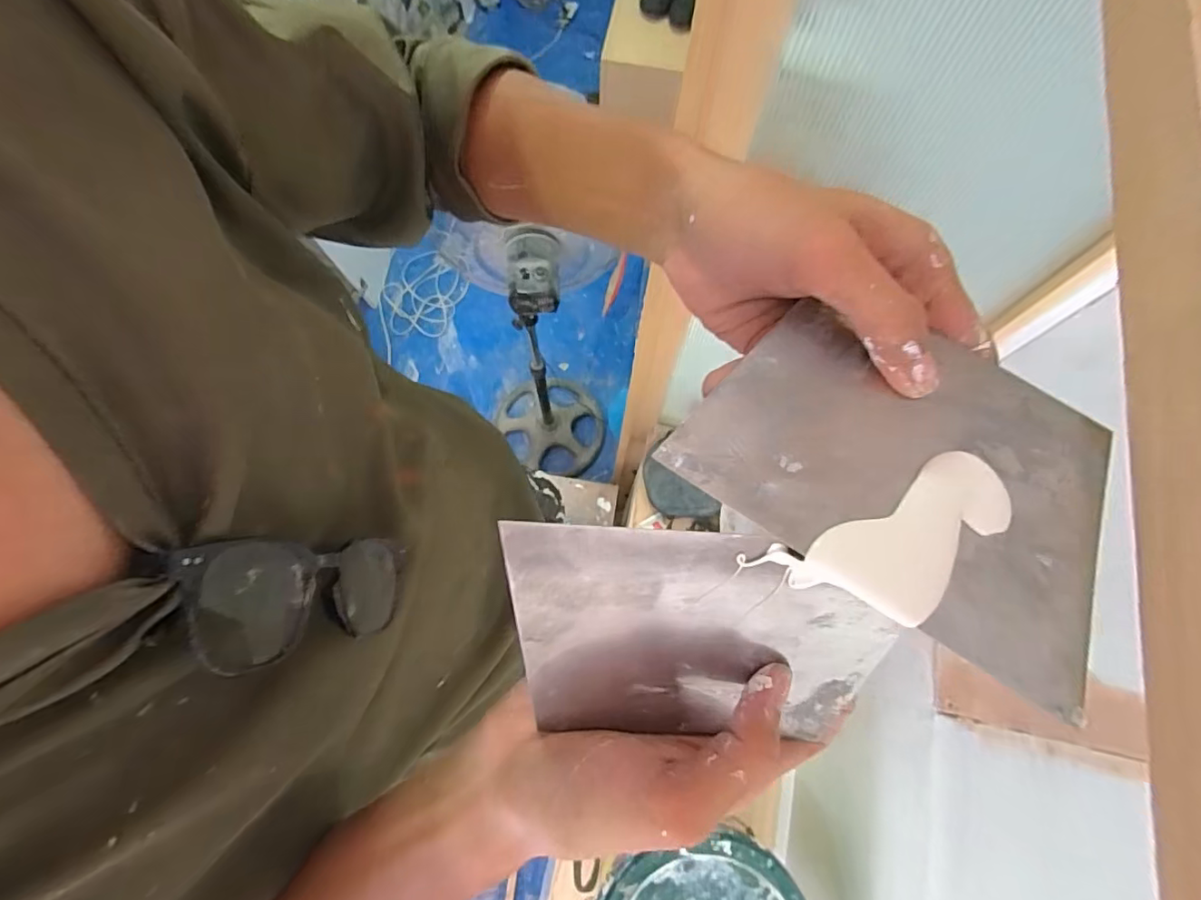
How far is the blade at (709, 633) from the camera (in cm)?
19.2
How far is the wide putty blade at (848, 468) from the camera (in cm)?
18.4
